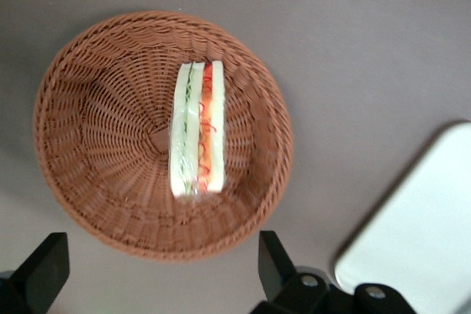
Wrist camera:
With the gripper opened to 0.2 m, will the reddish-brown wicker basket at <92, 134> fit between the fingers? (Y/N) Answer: N
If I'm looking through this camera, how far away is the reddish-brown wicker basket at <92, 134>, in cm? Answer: Roughly 40.8 cm.
